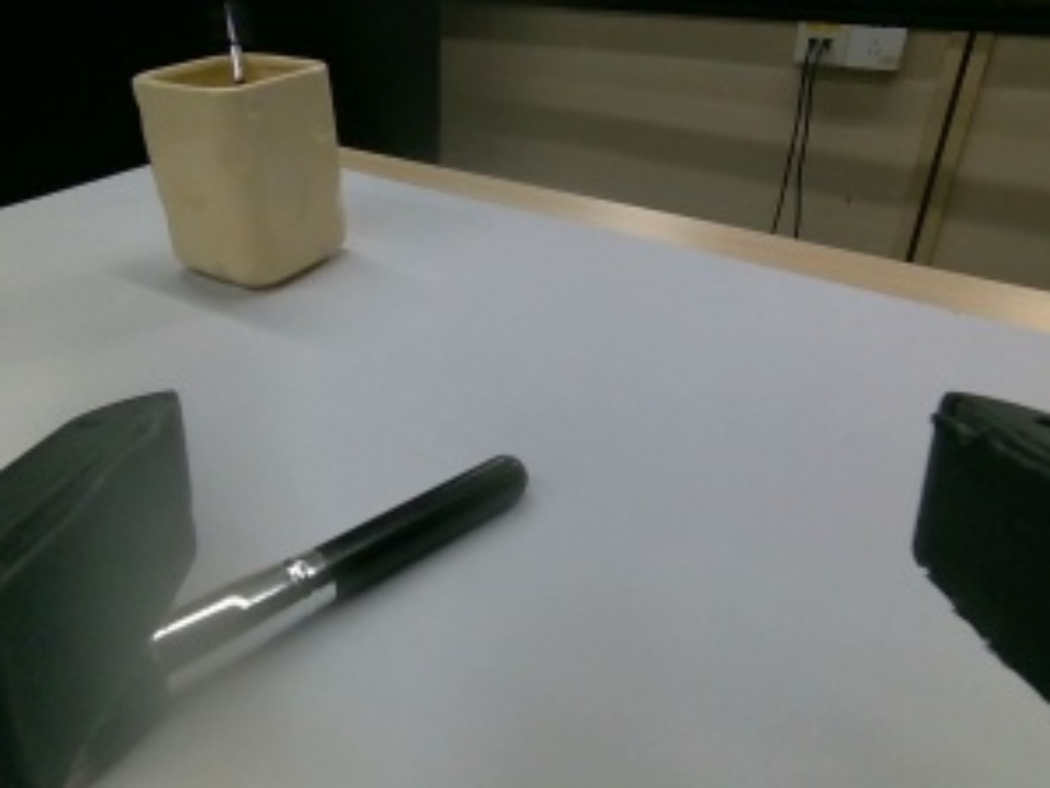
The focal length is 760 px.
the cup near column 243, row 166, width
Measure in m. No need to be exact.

about 0.10 metres

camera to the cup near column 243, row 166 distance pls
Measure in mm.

about 380 millimetres

